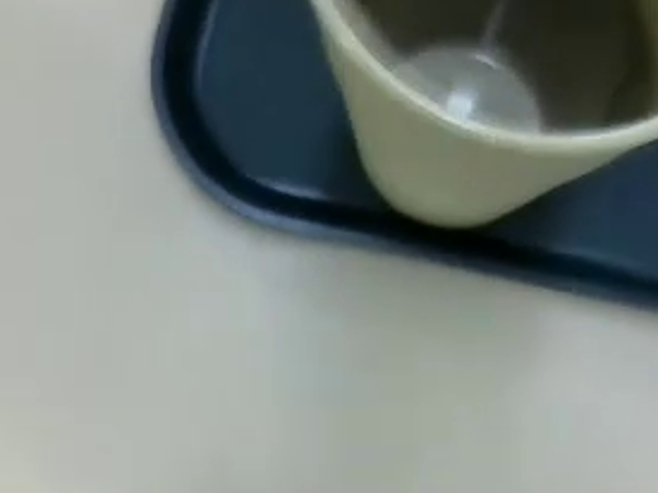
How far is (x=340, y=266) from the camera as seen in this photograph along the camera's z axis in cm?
29.3

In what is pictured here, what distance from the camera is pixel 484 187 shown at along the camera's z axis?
0.186 meters

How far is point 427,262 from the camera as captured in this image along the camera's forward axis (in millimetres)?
292

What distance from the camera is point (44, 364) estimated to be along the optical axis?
0.290 meters

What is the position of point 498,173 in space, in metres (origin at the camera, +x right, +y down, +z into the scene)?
(0.032, -0.014, 0.162)

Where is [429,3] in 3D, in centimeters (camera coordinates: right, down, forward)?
(3.5, -8.4, 29.4)

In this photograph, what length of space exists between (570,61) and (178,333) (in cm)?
16.5

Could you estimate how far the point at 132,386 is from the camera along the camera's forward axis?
288 mm

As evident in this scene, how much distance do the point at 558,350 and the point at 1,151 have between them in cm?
20.9

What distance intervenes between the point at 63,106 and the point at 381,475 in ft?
0.560

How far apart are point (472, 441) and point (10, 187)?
0.184 metres

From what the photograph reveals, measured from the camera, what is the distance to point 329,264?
0.293 metres

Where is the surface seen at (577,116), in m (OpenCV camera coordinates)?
(0.086, -0.045, 0.292)

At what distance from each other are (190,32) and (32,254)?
0.096 m

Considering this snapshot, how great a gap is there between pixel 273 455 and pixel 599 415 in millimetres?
111

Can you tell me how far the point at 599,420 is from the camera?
28.3cm

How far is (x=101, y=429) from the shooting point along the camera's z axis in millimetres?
287

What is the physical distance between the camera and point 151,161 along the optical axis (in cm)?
29.9
